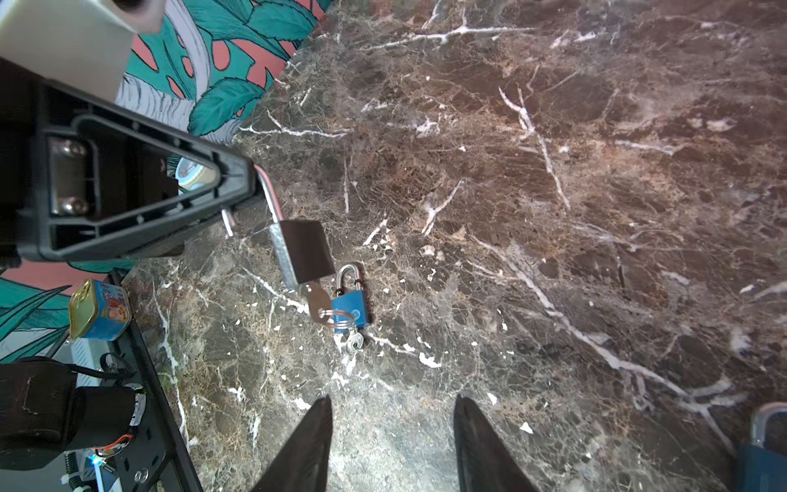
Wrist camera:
Trimming the image upward from its lower edge, which of the spare key at <355, 340> or the silver padlock at <302, 251> is the first to be trimmed off?
=> The spare key.
When rendering a z-buffer whose values increase with distance from the camera, which has the smaller value, the silver padlock at <302, 251> or the spare key at <355, 340>?
=> The silver padlock.
